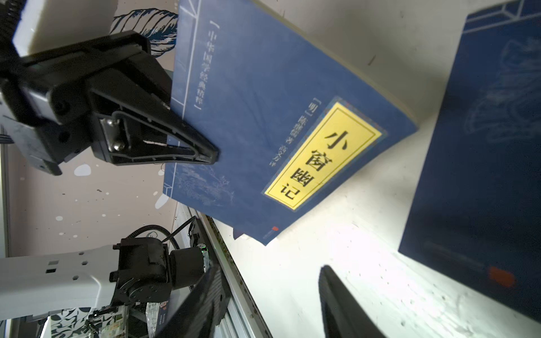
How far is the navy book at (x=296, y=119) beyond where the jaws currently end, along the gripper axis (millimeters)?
45 mm forward.
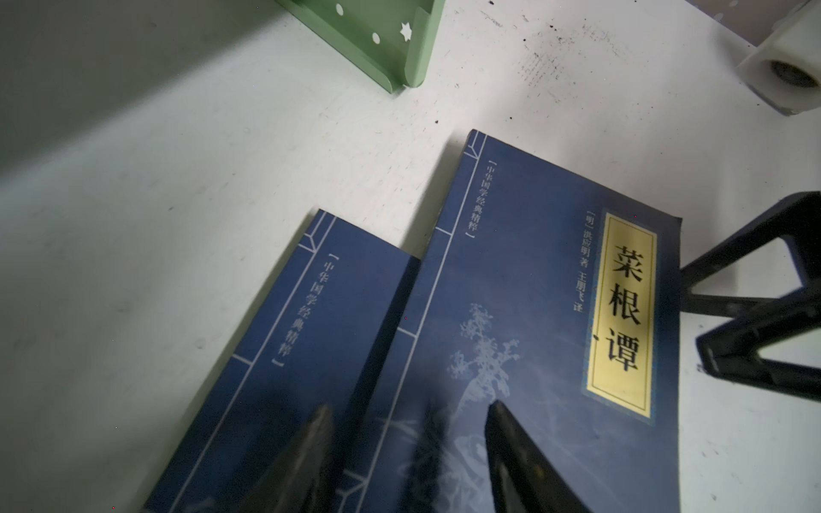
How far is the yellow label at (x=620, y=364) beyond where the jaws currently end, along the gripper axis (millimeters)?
36 mm forward.
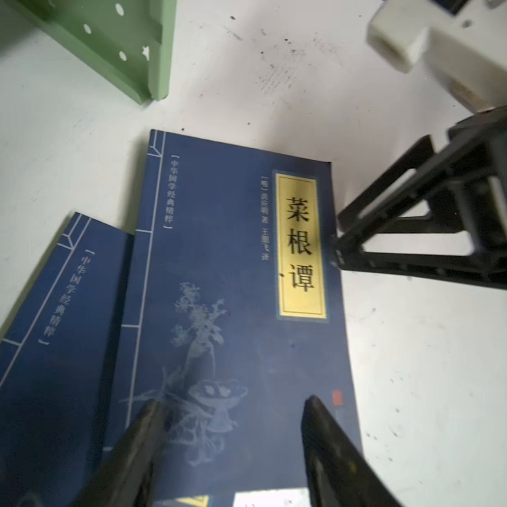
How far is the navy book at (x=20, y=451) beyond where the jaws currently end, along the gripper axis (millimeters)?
10 mm forward.
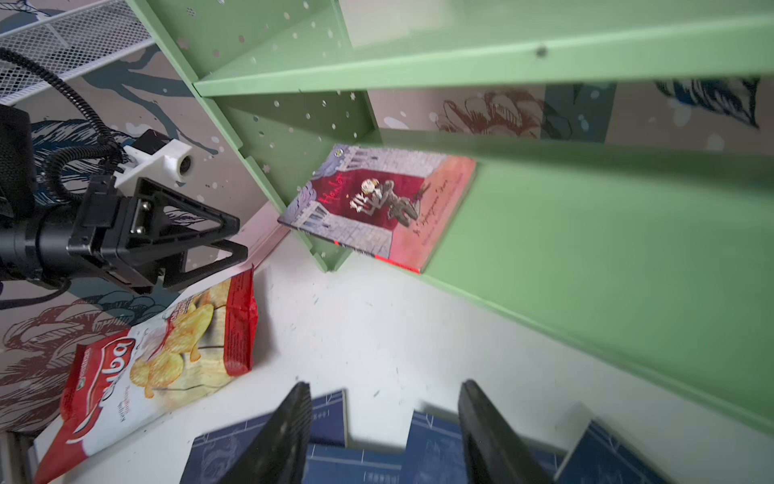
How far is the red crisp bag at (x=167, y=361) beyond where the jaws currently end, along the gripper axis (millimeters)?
174 mm forward.
